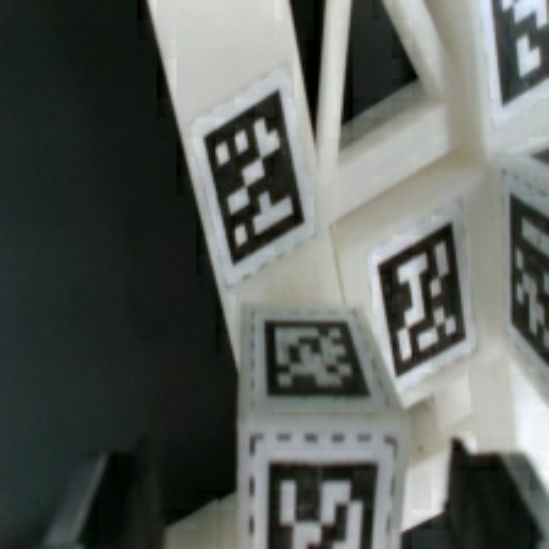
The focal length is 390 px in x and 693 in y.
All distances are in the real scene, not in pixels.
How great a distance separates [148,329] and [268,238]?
0.122 meters

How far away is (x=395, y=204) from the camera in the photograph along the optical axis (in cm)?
10.5

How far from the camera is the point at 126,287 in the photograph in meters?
0.198

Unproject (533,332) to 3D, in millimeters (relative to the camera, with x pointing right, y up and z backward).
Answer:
(61, -8, -93)

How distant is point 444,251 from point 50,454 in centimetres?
20.7

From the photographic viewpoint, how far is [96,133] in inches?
7.29

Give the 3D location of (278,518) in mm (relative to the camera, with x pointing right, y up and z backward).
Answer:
(0, -27, -75)

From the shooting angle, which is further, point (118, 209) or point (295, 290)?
point (118, 209)

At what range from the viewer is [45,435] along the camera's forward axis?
8.19 inches

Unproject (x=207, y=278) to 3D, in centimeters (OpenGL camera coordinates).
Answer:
(-3.6, -0.2, -19.7)

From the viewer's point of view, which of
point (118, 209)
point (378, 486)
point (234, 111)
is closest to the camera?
point (378, 486)

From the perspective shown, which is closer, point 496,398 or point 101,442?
point 496,398

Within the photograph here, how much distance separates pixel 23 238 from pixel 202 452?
0.357ft

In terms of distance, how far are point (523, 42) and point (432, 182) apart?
0.027 metres

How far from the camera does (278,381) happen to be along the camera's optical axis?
7.9cm

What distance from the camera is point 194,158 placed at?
0.096m

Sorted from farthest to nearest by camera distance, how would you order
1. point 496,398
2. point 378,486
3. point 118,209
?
point 118,209, point 496,398, point 378,486

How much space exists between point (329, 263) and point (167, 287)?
0.119 m

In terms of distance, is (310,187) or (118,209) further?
(118,209)

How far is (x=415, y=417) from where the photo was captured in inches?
8.11

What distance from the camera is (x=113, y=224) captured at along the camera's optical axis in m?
0.193

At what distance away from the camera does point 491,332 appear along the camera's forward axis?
10.7 cm
